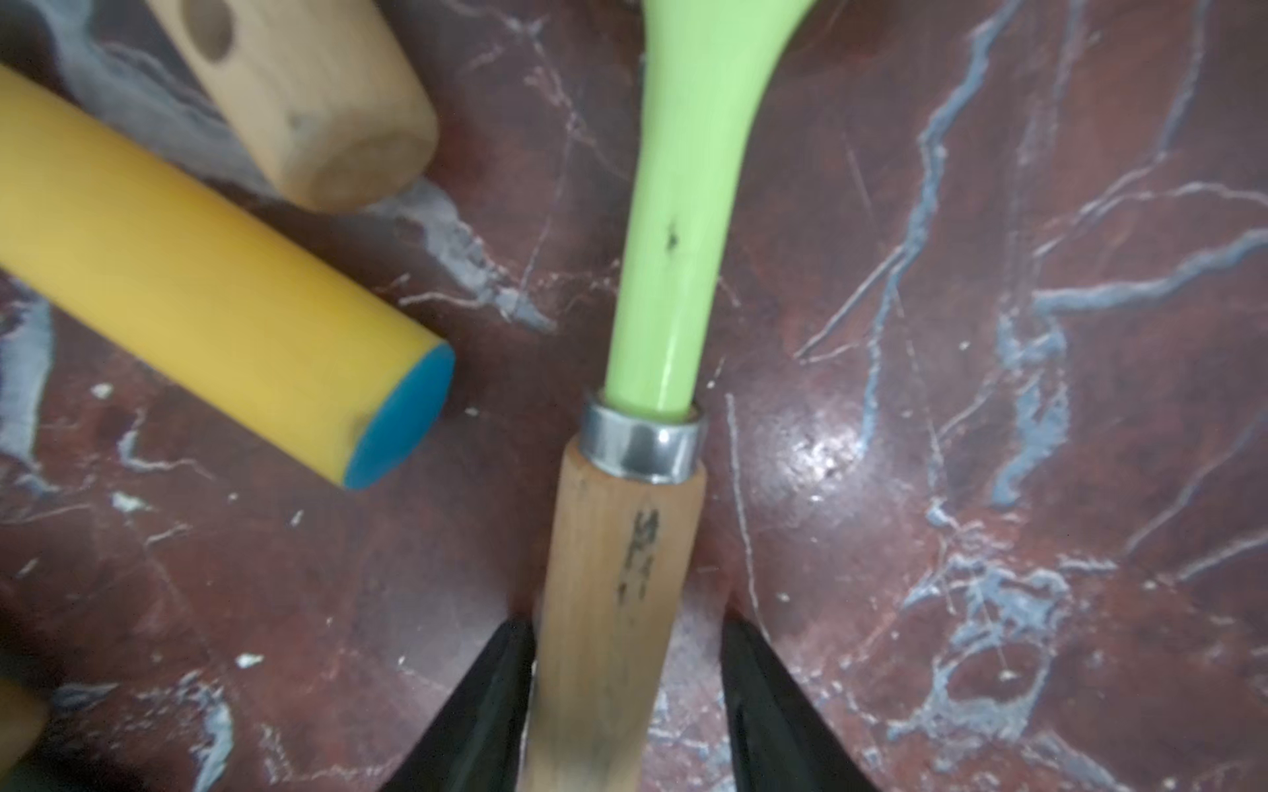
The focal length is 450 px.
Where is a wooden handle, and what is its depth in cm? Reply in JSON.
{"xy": [623, 537], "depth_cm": 6.4}
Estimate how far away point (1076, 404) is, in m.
0.084
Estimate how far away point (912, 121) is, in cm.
7.3
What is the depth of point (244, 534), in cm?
9.2
